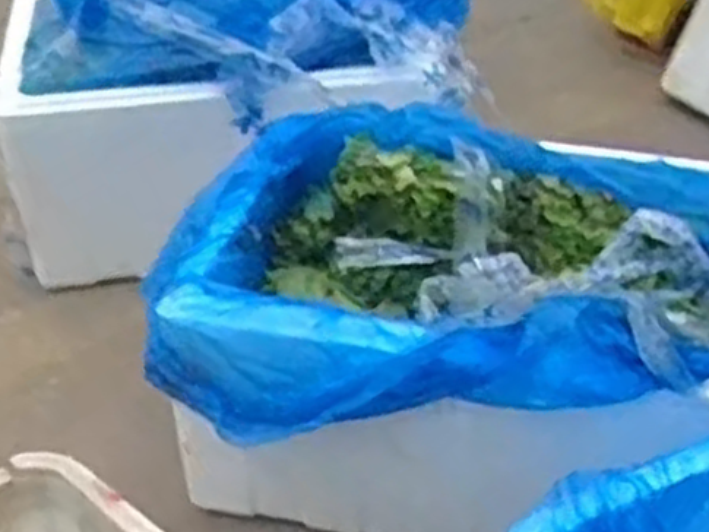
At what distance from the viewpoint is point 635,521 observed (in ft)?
2.763

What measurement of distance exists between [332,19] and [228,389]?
645 mm

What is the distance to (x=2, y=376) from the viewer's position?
149.7 centimetres

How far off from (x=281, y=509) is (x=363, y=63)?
66.4 cm

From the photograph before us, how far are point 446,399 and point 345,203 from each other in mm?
326

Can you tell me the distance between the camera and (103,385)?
1.518 metres

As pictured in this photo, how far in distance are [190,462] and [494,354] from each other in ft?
1.350

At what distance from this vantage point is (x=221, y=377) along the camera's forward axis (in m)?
1.099

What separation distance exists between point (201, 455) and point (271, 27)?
0.609m

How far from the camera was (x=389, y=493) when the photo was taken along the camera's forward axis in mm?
1146

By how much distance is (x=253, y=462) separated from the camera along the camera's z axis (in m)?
1.198

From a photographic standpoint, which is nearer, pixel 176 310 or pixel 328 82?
pixel 176 310

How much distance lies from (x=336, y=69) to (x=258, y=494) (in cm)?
62.2

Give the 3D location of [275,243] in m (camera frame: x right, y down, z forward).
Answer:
(-0.093, -0.023, 1.320)

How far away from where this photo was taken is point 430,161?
1.288 m

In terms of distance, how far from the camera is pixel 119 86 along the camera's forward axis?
1.552m

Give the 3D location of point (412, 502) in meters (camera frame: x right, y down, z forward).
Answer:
(0.064, 0.254, 1.140)

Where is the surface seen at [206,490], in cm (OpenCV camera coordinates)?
(-16.8, 25.8, 122.8)

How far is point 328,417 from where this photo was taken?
104.0 cm
